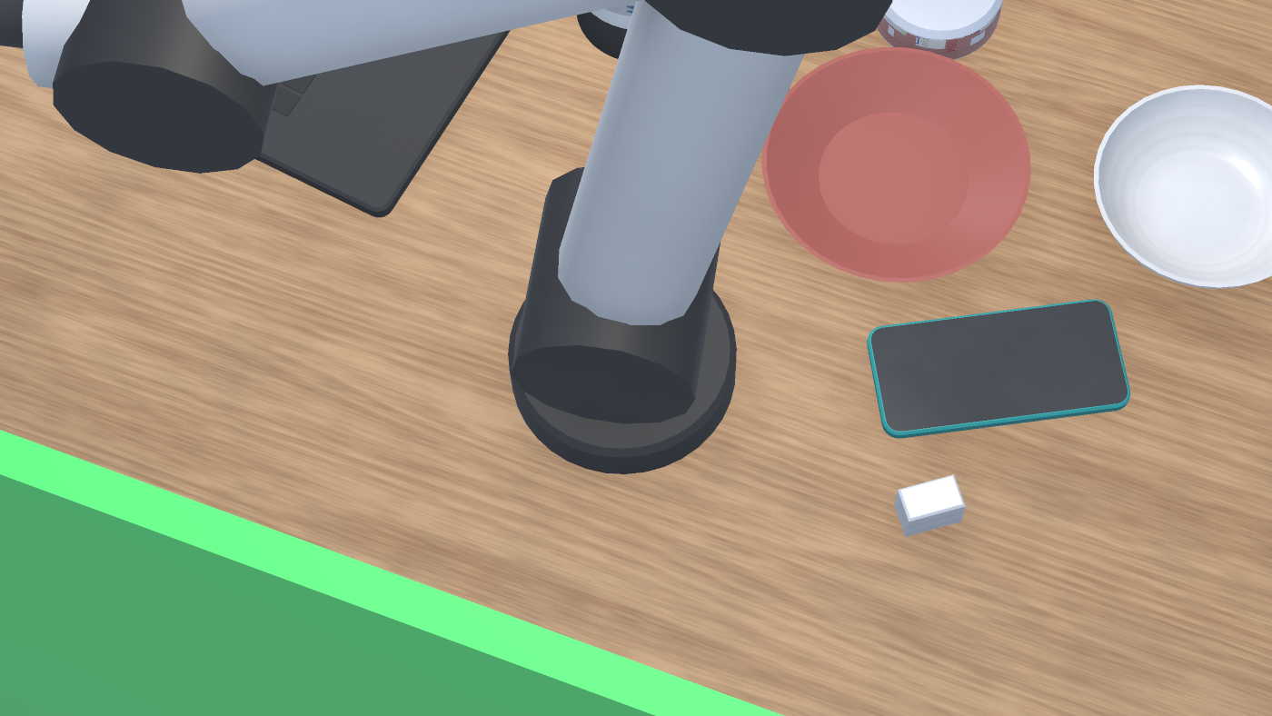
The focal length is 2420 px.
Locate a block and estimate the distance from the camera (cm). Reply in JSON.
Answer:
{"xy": [929, 505], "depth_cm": 141.8}

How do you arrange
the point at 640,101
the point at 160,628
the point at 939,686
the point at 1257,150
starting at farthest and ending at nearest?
the point at 1257,150 > the point at 939,686 > the point at 160,628 > the point at 640,101

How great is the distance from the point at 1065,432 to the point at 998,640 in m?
0.140

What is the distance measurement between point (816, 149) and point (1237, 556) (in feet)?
1.197

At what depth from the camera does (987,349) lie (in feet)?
4.858

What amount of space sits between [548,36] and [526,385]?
1.001 ft

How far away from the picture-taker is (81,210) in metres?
1.543

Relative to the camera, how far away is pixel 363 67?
1.568m

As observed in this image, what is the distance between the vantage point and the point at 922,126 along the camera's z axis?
61.05 inches

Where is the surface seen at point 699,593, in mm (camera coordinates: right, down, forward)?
(37, 139, 1428)

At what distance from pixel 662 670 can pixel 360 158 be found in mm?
386

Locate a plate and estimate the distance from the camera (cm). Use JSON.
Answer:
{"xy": [896, 164], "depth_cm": 154.0}

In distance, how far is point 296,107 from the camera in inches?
61.29

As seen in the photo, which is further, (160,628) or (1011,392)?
(1011,392)

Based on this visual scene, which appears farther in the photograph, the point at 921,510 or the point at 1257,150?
the point at 1257,150

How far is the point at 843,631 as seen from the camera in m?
1.417

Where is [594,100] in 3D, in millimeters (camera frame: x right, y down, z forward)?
(-27, -167, 1568)

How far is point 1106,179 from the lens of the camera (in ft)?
4.964

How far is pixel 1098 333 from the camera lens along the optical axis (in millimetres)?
1484
